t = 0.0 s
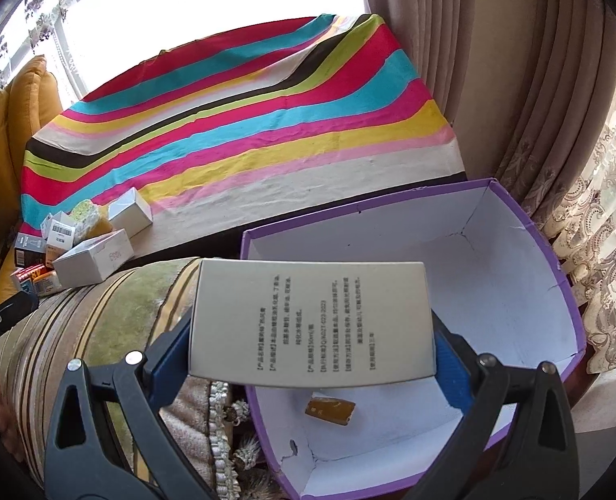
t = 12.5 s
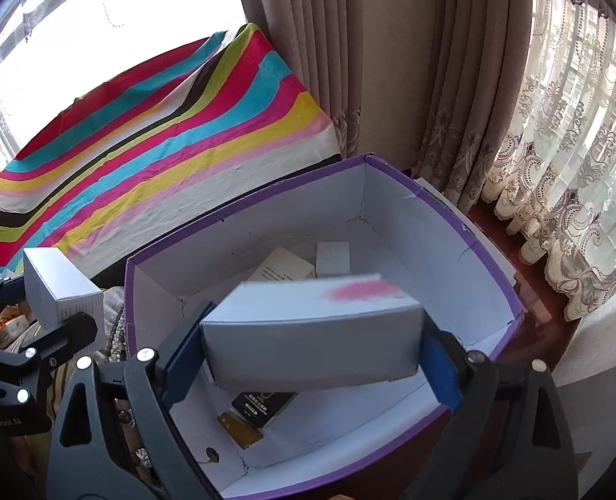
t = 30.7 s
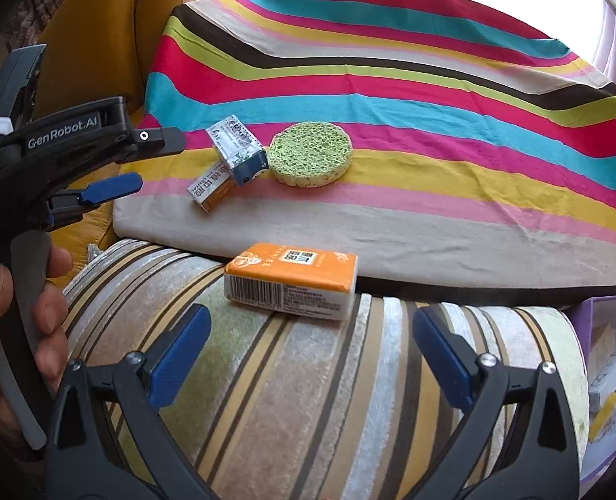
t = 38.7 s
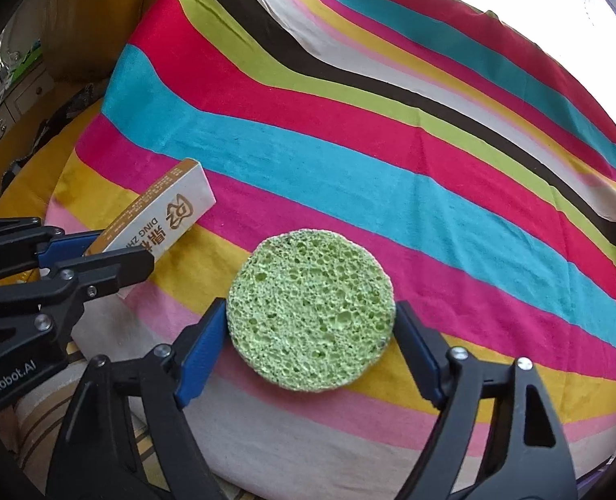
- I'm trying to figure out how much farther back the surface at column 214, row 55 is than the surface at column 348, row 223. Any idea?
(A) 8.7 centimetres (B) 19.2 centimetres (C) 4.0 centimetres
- C
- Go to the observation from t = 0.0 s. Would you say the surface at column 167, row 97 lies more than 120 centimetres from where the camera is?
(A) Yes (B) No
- B
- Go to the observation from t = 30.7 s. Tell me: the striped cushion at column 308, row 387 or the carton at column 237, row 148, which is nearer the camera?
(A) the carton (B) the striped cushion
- B
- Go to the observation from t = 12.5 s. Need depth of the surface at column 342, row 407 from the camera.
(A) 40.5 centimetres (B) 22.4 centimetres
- B
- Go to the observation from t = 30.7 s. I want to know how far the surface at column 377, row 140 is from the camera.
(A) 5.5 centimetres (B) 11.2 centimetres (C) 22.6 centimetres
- C
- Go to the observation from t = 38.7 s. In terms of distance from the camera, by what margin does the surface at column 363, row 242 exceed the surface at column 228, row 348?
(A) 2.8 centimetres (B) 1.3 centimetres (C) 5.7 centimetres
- A
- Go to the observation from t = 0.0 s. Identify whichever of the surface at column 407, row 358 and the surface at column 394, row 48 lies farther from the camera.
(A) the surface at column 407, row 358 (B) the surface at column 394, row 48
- B
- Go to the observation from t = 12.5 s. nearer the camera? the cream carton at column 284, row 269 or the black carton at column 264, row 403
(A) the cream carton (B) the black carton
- B
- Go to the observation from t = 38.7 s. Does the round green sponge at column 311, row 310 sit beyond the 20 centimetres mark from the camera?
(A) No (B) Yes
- A
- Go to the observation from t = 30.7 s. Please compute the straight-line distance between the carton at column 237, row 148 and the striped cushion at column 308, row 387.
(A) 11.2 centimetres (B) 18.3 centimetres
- B
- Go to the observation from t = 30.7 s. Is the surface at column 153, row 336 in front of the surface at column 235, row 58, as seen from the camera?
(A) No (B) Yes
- B
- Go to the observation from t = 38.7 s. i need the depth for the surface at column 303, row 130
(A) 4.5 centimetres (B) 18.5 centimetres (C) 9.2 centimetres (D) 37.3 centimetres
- B
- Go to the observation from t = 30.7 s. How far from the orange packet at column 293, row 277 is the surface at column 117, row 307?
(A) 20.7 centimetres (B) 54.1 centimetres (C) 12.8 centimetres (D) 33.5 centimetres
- C
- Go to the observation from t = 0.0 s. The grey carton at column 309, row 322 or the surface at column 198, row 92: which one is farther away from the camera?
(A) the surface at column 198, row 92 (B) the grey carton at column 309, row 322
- A
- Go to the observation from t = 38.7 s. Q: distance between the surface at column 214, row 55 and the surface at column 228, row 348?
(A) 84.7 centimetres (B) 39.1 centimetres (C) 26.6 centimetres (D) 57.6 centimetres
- C
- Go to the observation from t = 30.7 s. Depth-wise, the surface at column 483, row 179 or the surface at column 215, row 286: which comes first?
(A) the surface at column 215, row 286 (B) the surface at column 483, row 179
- A
